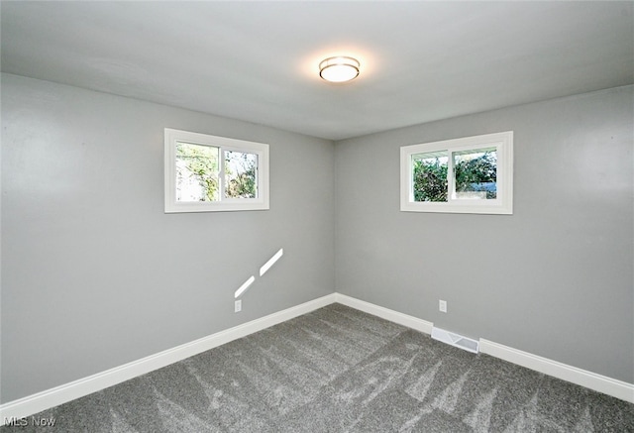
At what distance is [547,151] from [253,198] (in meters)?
2.92

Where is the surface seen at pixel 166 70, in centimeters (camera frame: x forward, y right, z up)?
(204, -103, 100)

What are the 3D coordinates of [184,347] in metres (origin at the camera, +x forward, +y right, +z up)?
(2.91, -1.29, -1.27)

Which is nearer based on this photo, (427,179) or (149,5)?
(149,5)

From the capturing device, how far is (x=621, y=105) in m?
2.28

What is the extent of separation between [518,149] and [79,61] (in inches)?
138

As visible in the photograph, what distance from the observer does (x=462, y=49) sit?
175 cm

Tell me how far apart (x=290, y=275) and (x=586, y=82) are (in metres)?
3.38

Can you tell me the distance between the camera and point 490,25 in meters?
1.52

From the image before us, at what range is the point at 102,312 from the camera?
2.46 m

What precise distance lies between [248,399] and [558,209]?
300cm

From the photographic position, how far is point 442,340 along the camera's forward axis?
3.21 metres

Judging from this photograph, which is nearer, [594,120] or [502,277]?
[594,120]

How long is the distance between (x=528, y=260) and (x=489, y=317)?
2.27ft

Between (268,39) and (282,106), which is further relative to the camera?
(282,106)

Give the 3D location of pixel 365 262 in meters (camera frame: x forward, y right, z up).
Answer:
(4.09, 0.66, -0.62)

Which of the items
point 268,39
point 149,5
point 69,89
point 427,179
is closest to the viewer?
point 149,5

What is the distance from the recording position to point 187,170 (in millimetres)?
2967

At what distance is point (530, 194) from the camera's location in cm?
271

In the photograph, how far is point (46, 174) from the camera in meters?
2.19

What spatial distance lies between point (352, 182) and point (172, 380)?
3024 millimetres

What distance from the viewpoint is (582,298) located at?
248 cm

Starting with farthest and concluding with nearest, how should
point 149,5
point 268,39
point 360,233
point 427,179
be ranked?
point 360,233
point 427,179
point 268,39
point 149,5
